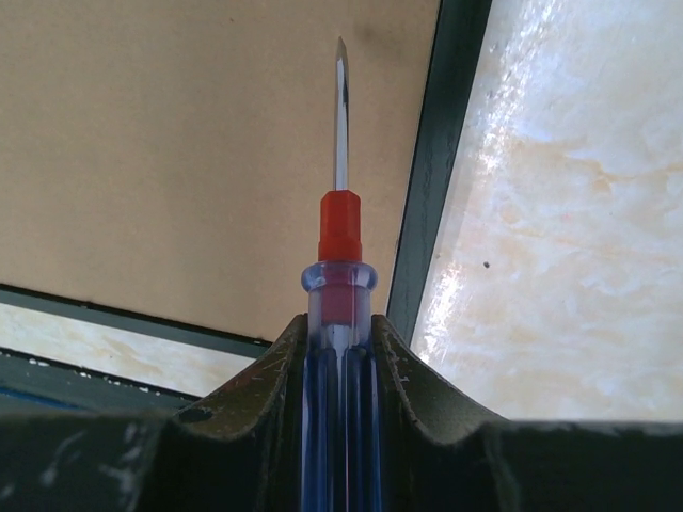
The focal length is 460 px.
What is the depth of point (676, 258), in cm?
20.1
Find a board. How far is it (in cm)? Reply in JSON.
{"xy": [170, 139], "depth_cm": 21.2}
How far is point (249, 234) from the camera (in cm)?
24.1
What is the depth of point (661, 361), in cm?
24.2
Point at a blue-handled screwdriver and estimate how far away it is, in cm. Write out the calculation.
Location: (339, 224)
Endpoints: (302, 274), (376, 274)
Span in pixels = 376 - 302 = 74 px
Actual span ≈ 2.1 cm
Distance from the camera = focal length × actual span / span in pixels = 460 × 2.1 / 74 = 13.1 cm
